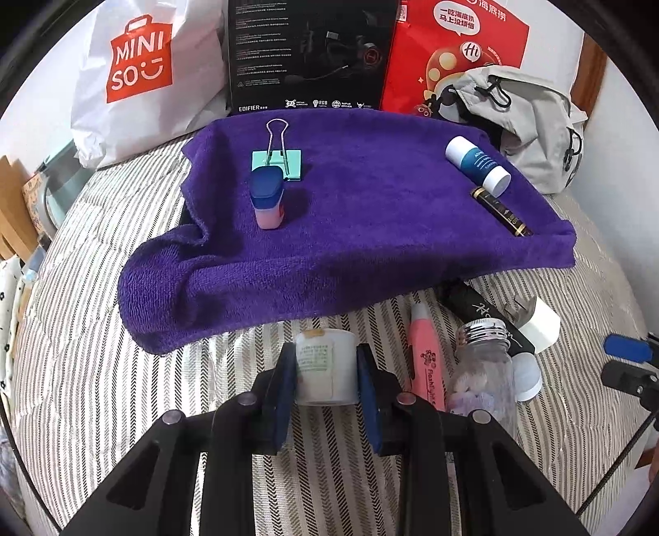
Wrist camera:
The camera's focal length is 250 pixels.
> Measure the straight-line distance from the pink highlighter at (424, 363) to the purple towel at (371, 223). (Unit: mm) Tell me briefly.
Approximately 104 mm.
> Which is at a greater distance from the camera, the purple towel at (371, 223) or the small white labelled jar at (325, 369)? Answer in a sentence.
The purple towel is deeper.
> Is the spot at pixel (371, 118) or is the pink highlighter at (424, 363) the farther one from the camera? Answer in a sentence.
That's the spot at pixel (371, 118).
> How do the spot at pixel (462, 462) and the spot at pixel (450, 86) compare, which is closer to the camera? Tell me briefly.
Closer: the spot at pixel (462, 462)
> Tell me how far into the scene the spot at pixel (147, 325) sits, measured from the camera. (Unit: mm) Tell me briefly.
Close to 98 mm.
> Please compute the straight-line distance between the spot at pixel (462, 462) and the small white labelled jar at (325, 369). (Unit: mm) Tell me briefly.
Roughly 65 mm in a straight line.
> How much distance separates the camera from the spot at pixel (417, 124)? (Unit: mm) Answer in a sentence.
The camera is 245 mm from the spot at pixel (417, 124).
